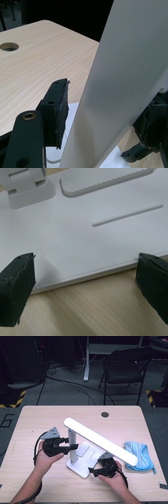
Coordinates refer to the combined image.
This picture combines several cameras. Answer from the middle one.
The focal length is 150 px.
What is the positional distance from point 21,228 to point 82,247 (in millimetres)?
73

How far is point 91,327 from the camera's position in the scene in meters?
0.098

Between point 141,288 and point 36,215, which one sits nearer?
point 141,288

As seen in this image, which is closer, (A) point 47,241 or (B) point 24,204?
(A) point 47,241

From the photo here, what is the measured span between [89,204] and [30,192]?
0.062 meters

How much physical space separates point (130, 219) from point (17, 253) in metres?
0.099

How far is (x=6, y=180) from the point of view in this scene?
0.449 ft

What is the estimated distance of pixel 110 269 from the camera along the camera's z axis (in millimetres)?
110

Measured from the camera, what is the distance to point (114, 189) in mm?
154

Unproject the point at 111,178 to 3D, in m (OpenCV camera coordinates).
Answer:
(0.028, -0.075, 0.157)

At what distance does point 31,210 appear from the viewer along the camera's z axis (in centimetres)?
15.7

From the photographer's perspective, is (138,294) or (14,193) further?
(14,193)

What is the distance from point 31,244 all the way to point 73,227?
38 mm

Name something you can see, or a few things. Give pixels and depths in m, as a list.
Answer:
- faint round button (40, 254): 0.114 m

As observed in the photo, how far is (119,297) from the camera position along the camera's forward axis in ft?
0.343

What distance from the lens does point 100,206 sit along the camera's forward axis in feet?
0.461

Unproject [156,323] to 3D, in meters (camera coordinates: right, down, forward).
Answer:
(0.043, 0.043, 0.094)

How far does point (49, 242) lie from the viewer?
0.121 metres
